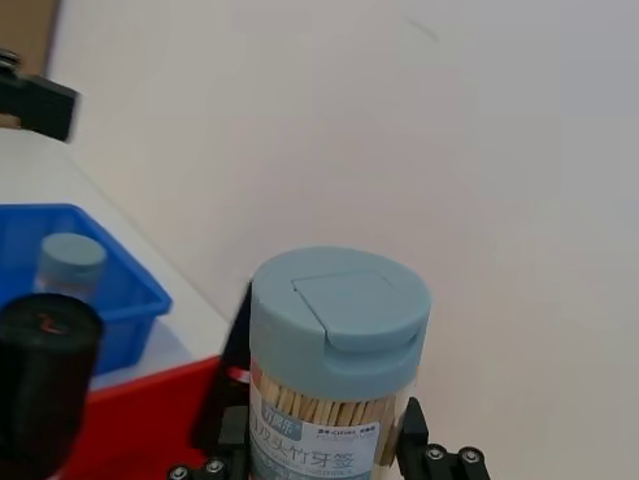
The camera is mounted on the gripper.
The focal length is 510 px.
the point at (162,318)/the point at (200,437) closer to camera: The point at (200,437)
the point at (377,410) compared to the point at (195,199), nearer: The point at (377,410)
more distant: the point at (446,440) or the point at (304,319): The point at (446,440)
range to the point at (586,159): 35.3 centimeters
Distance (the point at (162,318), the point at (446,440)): 30.5 centimeters
